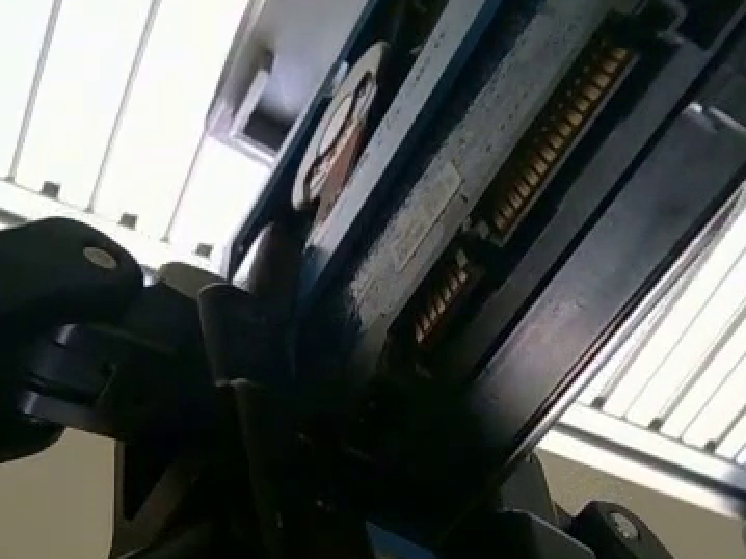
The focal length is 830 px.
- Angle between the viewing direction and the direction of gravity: 27°
